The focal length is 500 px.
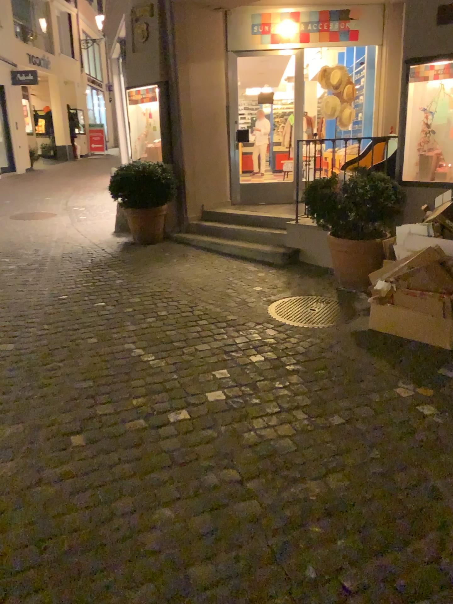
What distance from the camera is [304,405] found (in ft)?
8.69

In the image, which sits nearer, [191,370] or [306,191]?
[191,370]

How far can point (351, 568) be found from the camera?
166cm

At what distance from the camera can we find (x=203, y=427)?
8.10 feet

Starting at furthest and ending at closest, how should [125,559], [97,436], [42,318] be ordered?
[42,318]
[97,436]
[125,559]

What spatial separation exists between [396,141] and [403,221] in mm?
753

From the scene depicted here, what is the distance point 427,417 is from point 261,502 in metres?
1.07

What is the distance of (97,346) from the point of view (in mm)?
3354

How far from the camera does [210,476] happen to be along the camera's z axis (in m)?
2.11

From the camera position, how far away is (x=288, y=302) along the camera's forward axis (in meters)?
4.20

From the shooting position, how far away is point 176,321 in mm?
3801

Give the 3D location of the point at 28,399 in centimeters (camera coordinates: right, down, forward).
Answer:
(-108, 56, 273)

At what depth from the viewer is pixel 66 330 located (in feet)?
11.9

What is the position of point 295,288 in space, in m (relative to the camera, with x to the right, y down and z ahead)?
(0.63, -0.07, 4.57)

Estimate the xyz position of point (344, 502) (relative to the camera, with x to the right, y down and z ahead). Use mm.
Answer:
(464, 809, 1953)

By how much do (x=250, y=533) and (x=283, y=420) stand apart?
772 millimetres

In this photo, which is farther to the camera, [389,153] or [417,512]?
[389,153]

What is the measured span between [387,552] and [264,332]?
1.98m

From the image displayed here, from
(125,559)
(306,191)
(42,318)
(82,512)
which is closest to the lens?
(125,559)

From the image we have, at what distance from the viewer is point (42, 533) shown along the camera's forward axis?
5.90ft

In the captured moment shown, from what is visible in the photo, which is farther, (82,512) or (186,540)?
(82,512)

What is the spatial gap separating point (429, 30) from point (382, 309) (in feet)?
7.40

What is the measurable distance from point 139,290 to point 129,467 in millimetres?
2507
